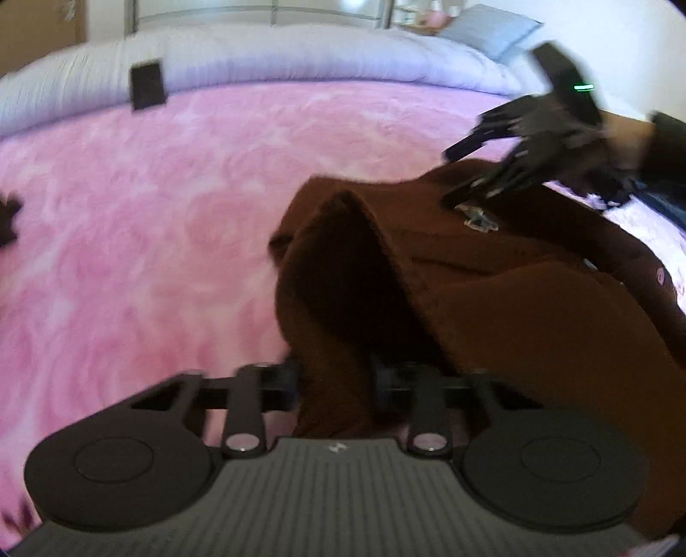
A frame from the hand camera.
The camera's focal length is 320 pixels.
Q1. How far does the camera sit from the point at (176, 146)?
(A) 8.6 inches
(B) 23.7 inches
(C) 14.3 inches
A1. C

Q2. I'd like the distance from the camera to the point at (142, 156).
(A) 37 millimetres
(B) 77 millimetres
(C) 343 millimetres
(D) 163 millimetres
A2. C

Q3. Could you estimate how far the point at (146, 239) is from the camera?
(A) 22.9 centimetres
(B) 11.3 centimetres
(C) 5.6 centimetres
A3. A

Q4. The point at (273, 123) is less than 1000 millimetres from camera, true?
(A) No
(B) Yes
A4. B

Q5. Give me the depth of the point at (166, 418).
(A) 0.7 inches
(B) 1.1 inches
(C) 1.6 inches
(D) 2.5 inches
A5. D

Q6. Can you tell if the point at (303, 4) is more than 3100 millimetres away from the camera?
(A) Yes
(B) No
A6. B

